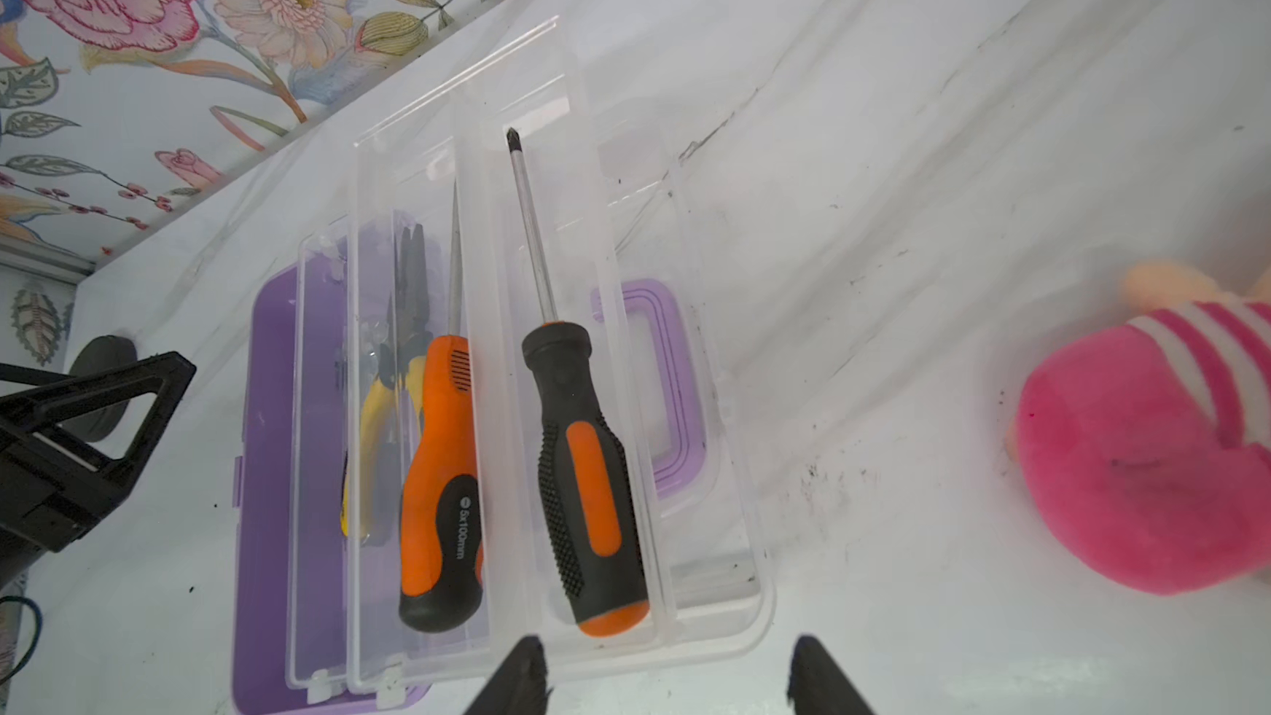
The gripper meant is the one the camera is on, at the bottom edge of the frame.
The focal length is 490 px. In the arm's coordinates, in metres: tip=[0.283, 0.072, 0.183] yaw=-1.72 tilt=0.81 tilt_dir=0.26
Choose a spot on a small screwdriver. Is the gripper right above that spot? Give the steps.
Small screwdriver: at (582, 472)
Spot straight below the gripper: (788, 580)
Gap right in the picture ≈ -0.038 m
Gap up in the picture ≈ 0.040 m
Picture right, in the arm's axes = (cos(yaw), sin(yaw)) = (cos(-1.72), sin(-1.72)) = (-0.149, -0.989)
Picture up, in the arm's axes = (-sin(yaw), cos(yaw)) = (0.989, -0.149)
Move = gap right × picture right + gap up × picture up = -0.038 × (-0.149, -0.989) + 0.040 × (0.989, -0.149) = (0.045, 0.032) m
New position = tip + move = (0.283, 0.072) + (0.045, 0.032) = (0.328, 0.104) m
Length of the move = √(0.045² + 0.032²) = 0.055 m
Lined up (within 0.02 m)? 0.055 ≥ 0.02, so no
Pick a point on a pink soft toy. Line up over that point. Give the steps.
Pink soft toy: at (1194, 439)
Spot straight below the gripper: (788, 580)
Gap right in the picture ≈ 0.137 m
Gap up in the picture ≈ 0.049 m
Picture right, in the arm's axes = (cos(yaw), sin(yaw)) = (cos(-1.72), sin(-1.72)) = (-0.149, -0.989)
Picture up, in the arm's axes = (-sin(yaw), cos(yaw)) = (0.989, -0.149)
Move = gap right × picture right + gap up × picture up = 0.137 × (-0.149, -0.989) + 0.049 × (0.989, -0.149) = (0.028, -0.143) m
New position = tip + move = (0.283, 0.072) + (0.028, -0.143) = (0.311, -0.071) m
Length of the move = √(0.028² + (-0.143)²) = 0.146 m
Already lined up (within 0.02 m)? 0.146 ≥ 0.02, so no
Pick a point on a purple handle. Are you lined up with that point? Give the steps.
Purple handle: at (650, 299)
Spot straight below the gripper: (788, 580)
Gap right in the picture ≈ -0.074 m
Gap up in the picture ≈ 0.156 m
Picture right, in the arm's axes = (cos(yaw), sin(yaw)) = (cos(-1.72), sin(-1.72)) = (-0.149, -0.989)
Picture up, in the arm's axes = (-sin(yaw), cos(yaw)) = (0.989, -0.149)
Move = gap right × picture right + gap up × picture up = -0.074 × (-0.149, -0.989) + 0.156 × (0.989, -0.149) = (0.165, 0.050) m
New position = tip + move = (0.283, 0.072) + (0.165, 0.050) = (0.448, 0.122) m
Length of the move = √(0.165² + 0.050²) = 0.172 m
Lined up (within 0.02 m)? 0.172 ≥ 0.02, so no
